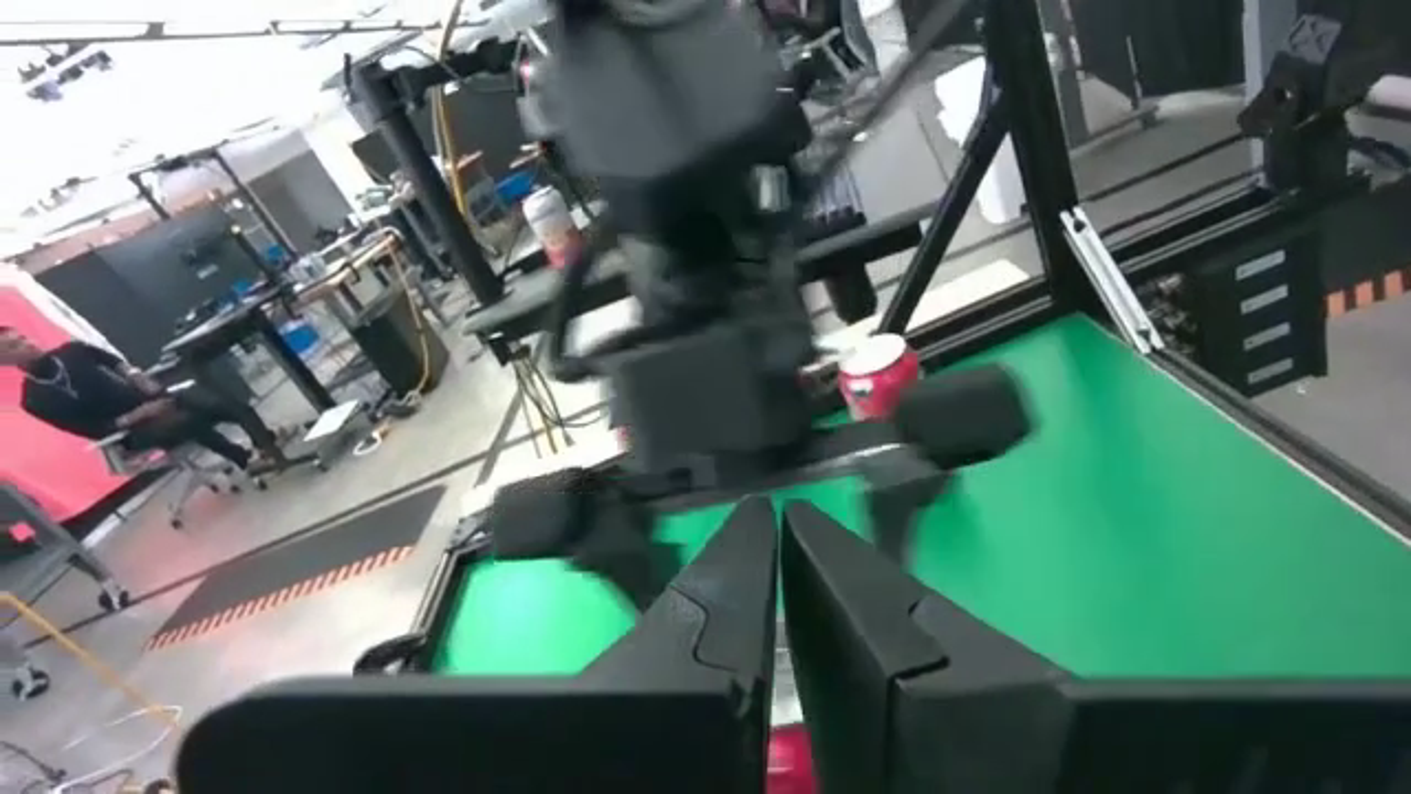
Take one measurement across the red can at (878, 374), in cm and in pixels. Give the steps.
Physical size ≈ 6.3 cm
Edges: (850, 404), (907, 346)
Size in the image = √((907 − 850)² + (404 − 346)²) = 81 px
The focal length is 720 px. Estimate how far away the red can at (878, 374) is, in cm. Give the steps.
Depth = focal length × physical size / size in the image = 720 × 6.3 / 81 = 56.0 cm
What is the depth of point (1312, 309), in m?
0.705
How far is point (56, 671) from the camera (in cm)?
315.1
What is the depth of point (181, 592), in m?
3.328
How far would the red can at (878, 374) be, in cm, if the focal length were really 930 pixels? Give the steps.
Depth = focal length × physical size / size in the image = 930 × 6.3 / 81 = 72.3 cm
